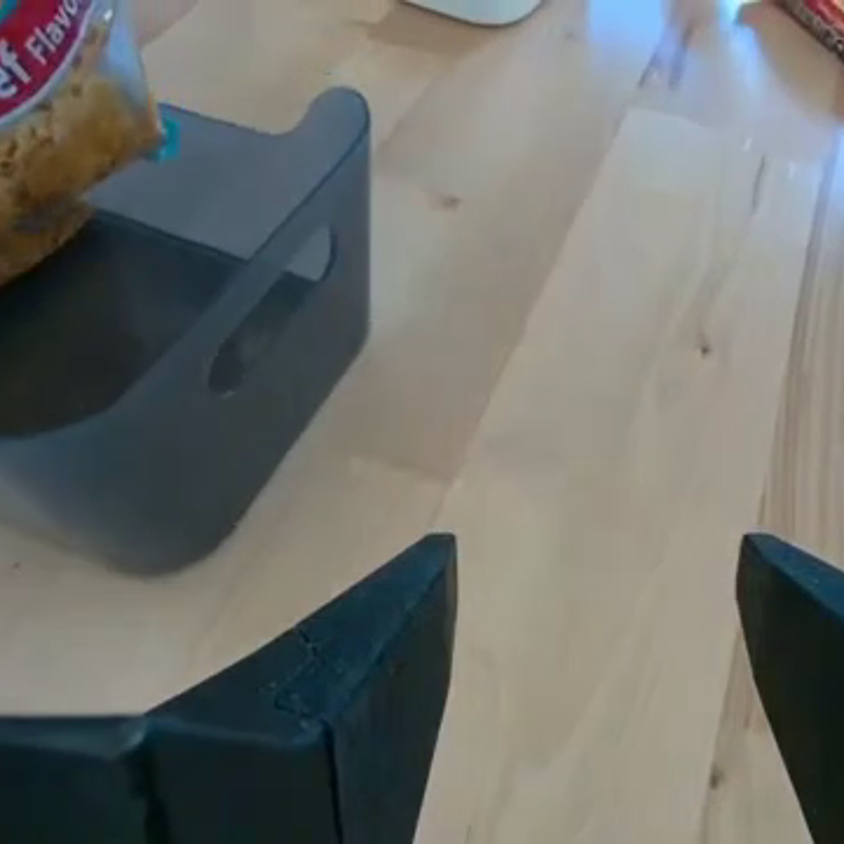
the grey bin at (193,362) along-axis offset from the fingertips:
6.8 centimeters.
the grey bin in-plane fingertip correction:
Left 8.5 centimeters / up 1.2 centimeters.
